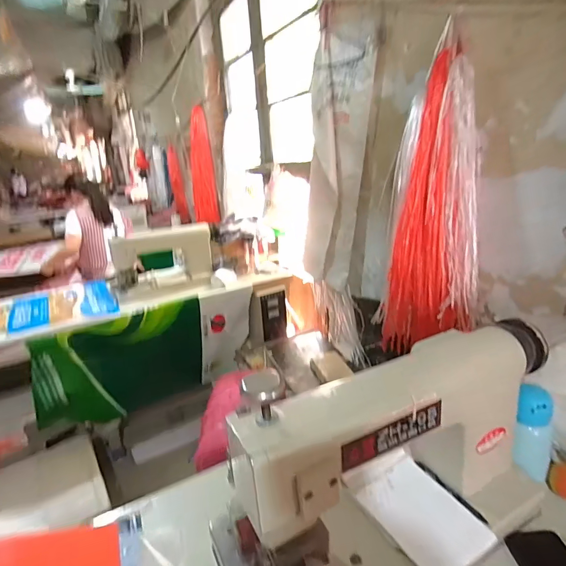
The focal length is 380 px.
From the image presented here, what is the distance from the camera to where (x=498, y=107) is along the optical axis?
3.171 ft

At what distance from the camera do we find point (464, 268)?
41.67 inches

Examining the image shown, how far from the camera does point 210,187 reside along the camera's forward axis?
2.661 meters

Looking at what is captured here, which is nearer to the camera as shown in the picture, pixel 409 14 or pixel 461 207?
pixel 461 207

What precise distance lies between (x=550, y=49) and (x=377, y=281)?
2.729 ft

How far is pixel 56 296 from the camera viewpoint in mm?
1635

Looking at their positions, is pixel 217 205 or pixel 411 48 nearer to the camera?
pixel 411 48

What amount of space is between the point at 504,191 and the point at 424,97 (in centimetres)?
33.5

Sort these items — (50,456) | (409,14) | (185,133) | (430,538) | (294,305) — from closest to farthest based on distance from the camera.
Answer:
(430,538)
(409,14)
(50,456)
(294,305)
(185,133)

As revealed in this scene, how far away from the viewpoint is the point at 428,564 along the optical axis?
502mm

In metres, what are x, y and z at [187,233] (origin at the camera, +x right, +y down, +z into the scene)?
(-0.449, -0.234, 1.781)

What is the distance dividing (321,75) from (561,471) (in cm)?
141.9

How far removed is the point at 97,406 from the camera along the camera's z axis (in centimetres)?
167.8

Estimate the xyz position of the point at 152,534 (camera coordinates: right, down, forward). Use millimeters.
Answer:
(-212, 408, 616)

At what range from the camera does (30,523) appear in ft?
3.589

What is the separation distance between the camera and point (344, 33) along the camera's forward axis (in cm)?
132.5

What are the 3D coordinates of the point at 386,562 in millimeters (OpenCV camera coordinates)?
(140, 377, 511)

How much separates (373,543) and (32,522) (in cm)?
107.3

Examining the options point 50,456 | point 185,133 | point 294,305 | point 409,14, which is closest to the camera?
point 409,14

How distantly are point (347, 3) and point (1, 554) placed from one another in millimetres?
1660

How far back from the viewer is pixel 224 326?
1745mm

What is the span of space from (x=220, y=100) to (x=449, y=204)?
1.964 m

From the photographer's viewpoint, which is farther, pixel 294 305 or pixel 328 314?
pixel 294 305
